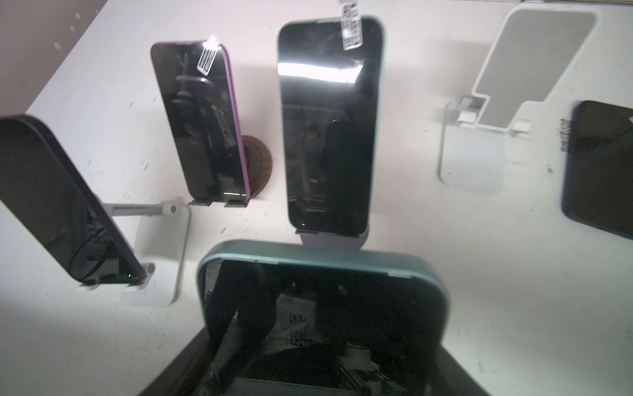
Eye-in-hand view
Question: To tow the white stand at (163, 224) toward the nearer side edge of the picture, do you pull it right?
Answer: no

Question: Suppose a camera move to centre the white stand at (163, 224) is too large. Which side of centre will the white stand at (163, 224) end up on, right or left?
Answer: right

